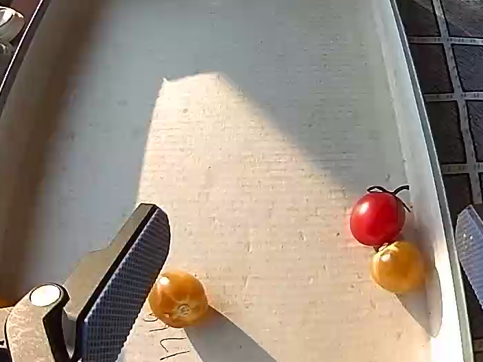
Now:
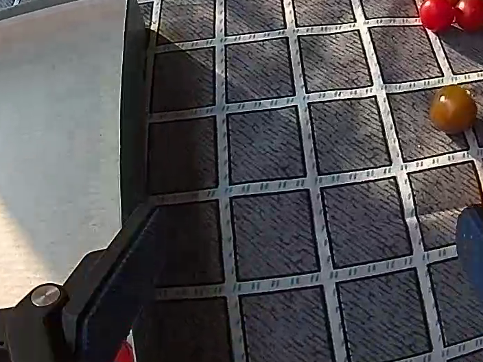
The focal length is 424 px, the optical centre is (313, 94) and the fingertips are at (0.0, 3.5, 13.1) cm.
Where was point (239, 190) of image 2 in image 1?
[471, 96]
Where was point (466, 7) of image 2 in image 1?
out of view
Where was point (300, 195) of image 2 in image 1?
out of view
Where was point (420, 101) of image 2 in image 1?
out of view
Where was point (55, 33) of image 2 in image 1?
out of view
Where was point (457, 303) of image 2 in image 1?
out of view
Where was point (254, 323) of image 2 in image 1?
out of view
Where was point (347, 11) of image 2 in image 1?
out of view
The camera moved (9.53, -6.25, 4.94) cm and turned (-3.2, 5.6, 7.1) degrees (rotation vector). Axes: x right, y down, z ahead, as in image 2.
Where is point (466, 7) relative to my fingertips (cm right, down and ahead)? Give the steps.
In image 1: out of view, so can't triangulate
Estimated depth ≈ 22.3 cm
Right of the camera ≈ 8.6 cm
Down from the camera ≈ -4.9 cm
From the fingertips = (right, down, depth) - fingertips = (8.6, -4.9, 22.3) - (0.0, 3.5, 13.1) = (8.6, -8.4, 9.2) cm
Would the fingertips close on that exact spot? no
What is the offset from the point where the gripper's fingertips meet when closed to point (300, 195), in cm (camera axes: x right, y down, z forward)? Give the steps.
In image 1: out of view, so can't triangulate
Estimated depth ≈ 17.9 cm
Right of the camera = (x - centre x) * depth / focal length = (300 - 313) * 17.9 / 424 = -0.5 cm
Down from the camera = (y - centre y) * depth / focal length = (195 - 94) * 17.9 / 424 = 4.3 cm
From the fingertips = (right, down, depth) - fingertips = (-0.5, 4.3, 17.9) - (0.0, 3.5, 13.1) = (-0.5, 0.8, 4.8) cm
Would the fingertips close on that exact spot? no
